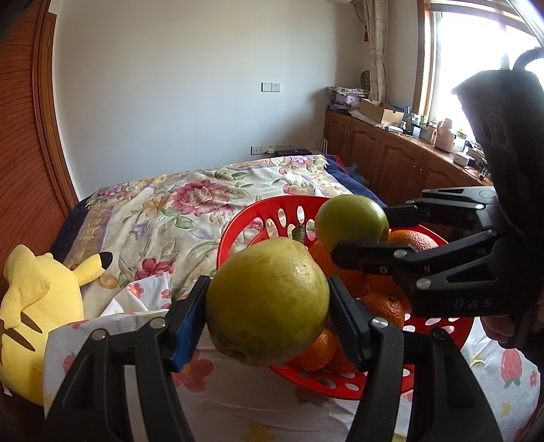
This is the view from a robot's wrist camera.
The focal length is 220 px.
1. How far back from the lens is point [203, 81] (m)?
1.424 meters
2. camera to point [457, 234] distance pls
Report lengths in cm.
94.0 centimeters
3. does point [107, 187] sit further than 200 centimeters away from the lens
no
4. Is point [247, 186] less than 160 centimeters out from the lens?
yes
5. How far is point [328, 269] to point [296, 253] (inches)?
4.6 inches
